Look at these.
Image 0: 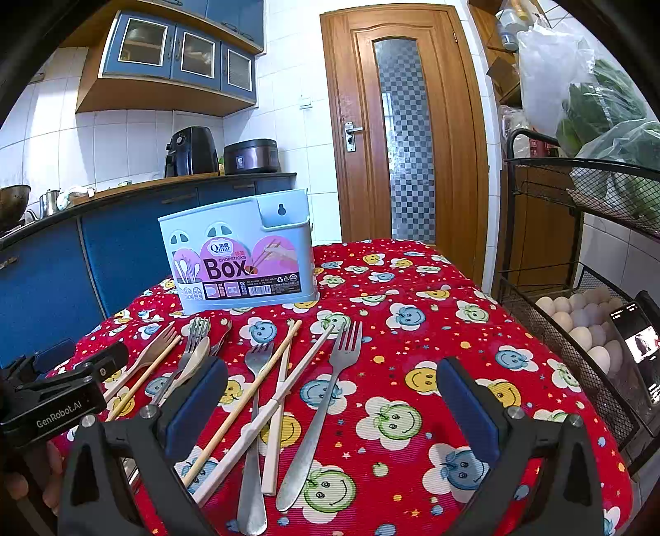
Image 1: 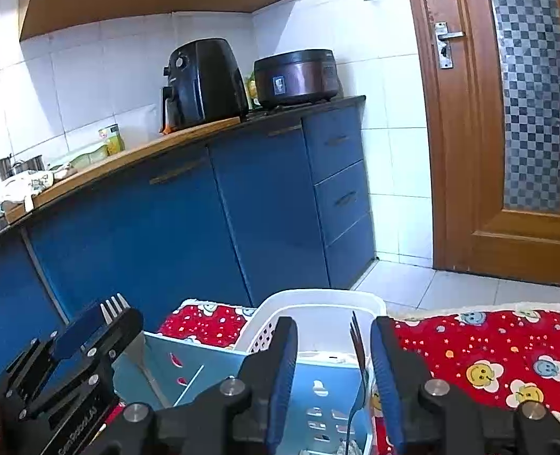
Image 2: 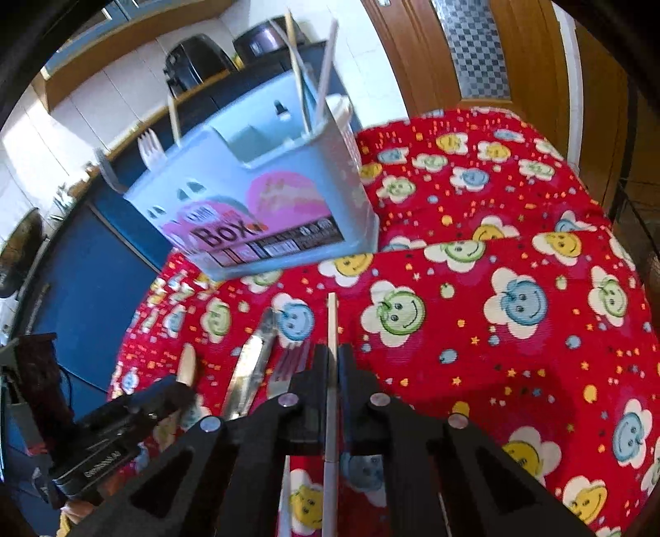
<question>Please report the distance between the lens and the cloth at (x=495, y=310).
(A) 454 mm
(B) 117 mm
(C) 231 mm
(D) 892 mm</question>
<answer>B</answer>
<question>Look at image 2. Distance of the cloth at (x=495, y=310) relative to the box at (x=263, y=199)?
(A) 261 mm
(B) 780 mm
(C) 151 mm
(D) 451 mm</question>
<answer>C</answer>
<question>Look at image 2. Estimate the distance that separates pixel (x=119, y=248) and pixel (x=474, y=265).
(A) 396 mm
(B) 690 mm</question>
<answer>B</answer>
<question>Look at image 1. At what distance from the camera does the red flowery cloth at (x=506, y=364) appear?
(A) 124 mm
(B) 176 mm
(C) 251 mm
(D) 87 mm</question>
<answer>C</answer>
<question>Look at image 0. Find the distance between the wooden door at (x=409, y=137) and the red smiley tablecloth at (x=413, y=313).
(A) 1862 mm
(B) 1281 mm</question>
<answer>B</answer>
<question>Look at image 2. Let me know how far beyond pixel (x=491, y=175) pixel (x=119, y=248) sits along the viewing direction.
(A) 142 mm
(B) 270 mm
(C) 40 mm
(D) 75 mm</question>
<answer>B</answer>
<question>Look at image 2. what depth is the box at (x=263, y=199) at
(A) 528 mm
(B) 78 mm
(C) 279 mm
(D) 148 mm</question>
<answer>D</answer>
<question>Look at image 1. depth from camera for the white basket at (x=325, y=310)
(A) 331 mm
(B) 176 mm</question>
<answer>A</answer>
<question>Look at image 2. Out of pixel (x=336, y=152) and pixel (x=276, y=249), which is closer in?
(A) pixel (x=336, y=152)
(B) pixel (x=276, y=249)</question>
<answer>A</answer>
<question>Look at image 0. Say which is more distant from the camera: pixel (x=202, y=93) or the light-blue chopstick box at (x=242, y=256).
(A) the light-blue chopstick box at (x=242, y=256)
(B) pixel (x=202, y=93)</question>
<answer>B</answer>
